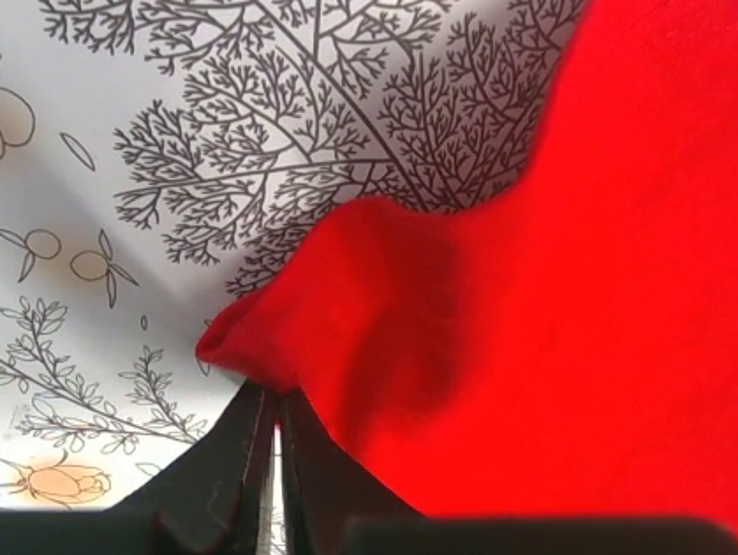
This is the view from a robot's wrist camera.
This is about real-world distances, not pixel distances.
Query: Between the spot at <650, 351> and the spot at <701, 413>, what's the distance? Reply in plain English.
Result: The estimated distance from the spot at <701, 413> to the spot at <650, 351> is 0.036m.
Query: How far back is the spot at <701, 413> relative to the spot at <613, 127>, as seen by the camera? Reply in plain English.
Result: The distance from the camera to the spot at <701, 413> exceeds that to the spot at <613, 127> by 0.063m.
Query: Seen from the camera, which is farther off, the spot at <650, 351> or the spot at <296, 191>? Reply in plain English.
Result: For the spot at <650, 351> versus the spot at <296, 191>, the deeper object is the spot at <650, 351>.
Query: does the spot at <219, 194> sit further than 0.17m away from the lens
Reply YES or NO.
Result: NO
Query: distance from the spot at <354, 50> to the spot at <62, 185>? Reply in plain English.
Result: The estimated distance from the spot at <62, 185> to the spot at <354, 50> is 0.052m.
